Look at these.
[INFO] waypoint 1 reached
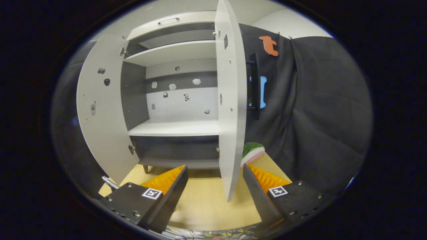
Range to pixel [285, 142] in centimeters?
97.1
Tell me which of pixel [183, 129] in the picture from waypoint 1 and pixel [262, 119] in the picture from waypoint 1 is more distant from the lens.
pixel [262, 119] in the picture from waypoint 1
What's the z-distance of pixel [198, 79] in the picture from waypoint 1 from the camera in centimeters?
64.0
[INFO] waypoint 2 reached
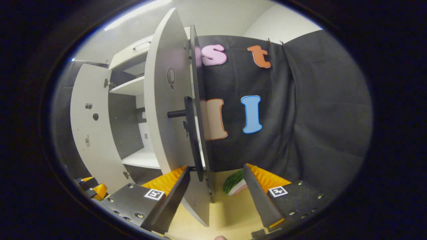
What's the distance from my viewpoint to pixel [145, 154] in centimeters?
54.4
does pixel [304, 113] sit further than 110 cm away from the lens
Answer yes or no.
no
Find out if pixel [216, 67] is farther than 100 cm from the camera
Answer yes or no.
no
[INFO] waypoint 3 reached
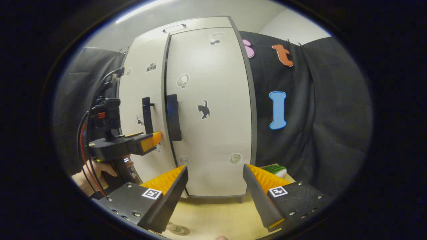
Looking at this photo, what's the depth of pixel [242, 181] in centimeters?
33.6
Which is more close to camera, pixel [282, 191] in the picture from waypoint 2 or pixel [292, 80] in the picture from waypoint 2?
pixel [282, 191] in the picture from waypoint 2
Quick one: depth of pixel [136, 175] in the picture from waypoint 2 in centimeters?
50.1
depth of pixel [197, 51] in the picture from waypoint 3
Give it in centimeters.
27.1
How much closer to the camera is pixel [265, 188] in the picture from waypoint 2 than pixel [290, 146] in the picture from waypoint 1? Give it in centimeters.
84.8
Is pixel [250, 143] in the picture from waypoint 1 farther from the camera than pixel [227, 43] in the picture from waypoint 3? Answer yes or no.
yes
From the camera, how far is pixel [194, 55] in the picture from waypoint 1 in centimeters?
52.0
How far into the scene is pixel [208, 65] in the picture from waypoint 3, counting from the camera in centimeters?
27.8
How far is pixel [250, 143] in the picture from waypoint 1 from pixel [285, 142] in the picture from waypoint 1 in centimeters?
60.9
